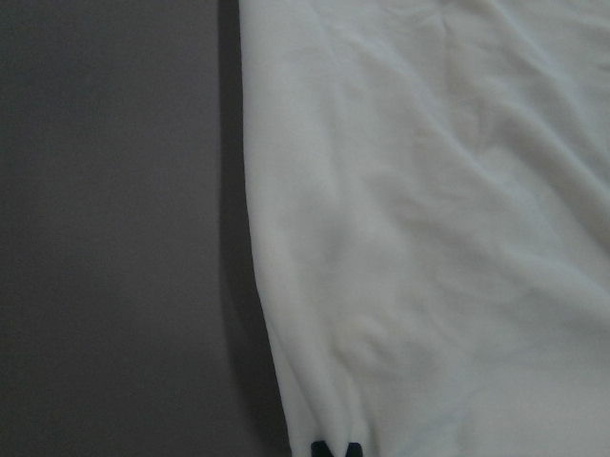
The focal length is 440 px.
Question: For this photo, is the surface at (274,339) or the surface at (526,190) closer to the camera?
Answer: the surface at (274,339)

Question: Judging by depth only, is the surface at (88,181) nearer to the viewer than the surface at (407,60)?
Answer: yes

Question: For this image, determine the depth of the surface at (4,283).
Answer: about 15.2 centimeters

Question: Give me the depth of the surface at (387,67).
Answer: about 18.5 centimeters

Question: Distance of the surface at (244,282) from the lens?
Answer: about 16.6 centimeters

